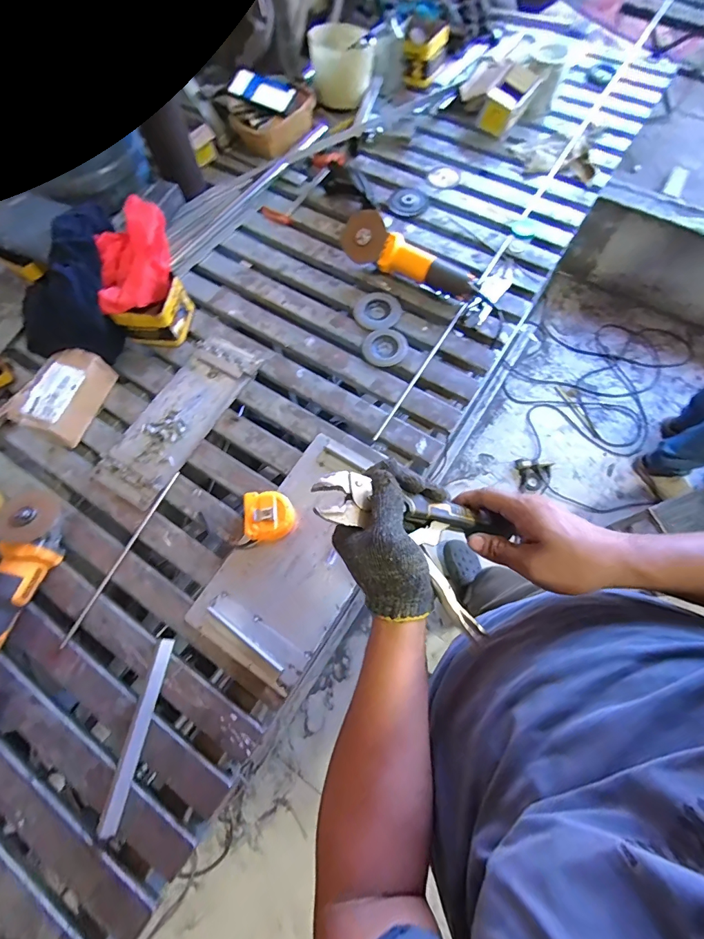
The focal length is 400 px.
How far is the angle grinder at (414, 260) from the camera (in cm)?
81.7
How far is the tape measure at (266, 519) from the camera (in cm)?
65.8
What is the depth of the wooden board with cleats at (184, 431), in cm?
75.1
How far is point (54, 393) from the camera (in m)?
0.70
